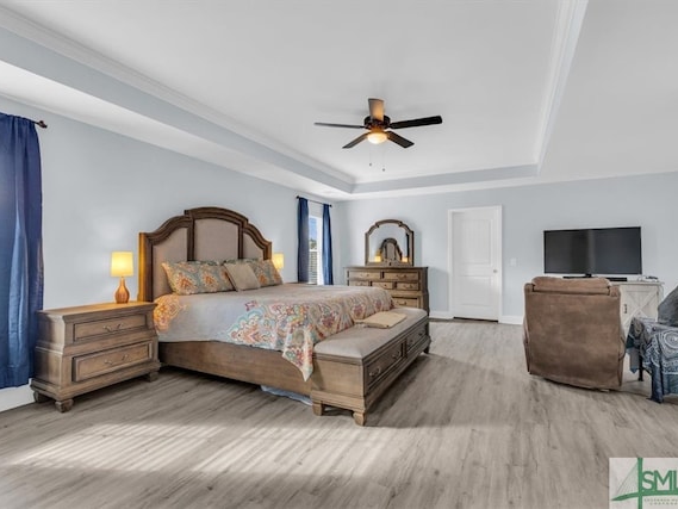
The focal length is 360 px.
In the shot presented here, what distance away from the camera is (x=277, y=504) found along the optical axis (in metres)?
1.79

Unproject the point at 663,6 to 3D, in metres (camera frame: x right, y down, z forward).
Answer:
(1.63, -1.24, 1.73)

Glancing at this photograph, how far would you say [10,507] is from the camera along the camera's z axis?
5.93ft

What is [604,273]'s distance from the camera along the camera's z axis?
538cm

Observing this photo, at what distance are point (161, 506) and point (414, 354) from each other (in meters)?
2.63

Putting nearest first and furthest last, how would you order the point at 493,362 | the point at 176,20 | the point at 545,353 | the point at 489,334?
the point at 176,20
the point at 545,353
the point at 493,362
the point at 489,334

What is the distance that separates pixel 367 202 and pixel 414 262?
1.64 metres

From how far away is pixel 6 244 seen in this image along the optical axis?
2915mm

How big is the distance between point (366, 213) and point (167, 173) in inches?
165

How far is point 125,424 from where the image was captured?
8.78ft

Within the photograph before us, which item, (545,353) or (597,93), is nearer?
(597,93)

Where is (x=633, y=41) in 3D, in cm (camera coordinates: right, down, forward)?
(171, -124, 201)

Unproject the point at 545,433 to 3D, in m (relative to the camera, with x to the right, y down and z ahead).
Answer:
(1.42, 1.23, 2.40)

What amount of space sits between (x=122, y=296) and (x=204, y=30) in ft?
8.17

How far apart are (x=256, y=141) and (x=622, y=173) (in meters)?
5.44

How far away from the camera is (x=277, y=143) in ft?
15.7

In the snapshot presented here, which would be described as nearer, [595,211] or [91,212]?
[91,212]

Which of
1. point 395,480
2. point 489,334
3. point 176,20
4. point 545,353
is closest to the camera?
point 395,480

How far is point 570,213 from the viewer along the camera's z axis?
5756 mm

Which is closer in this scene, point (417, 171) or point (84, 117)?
point (84, 117)

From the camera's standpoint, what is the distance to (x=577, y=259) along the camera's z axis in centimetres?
552

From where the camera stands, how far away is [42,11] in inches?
92.1

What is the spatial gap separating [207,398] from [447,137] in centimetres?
399
